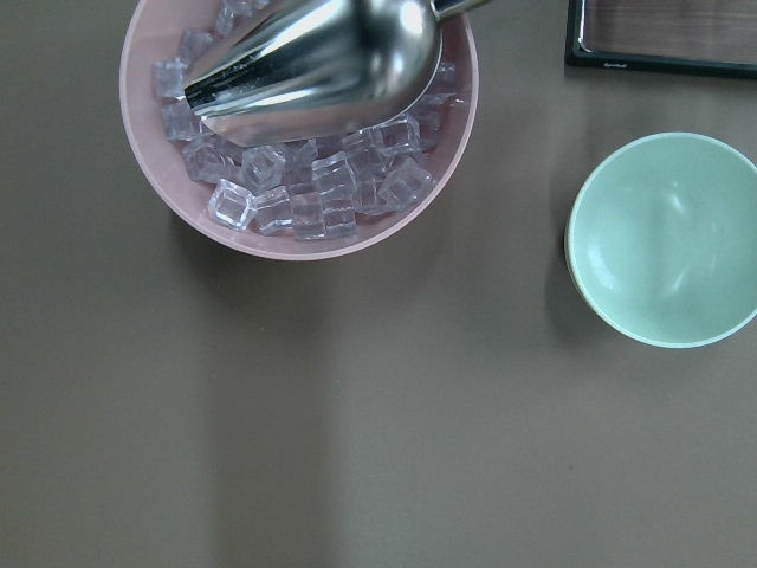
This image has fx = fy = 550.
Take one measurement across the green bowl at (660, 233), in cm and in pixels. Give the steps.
Actual size ≈ 13.2 cm
Opposite edges: (661, 134), (661, 346)
Size in pixels = 346 − 134 = 212 px
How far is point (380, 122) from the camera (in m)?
0.318
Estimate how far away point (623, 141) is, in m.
0.394
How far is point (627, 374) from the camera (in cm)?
39.1
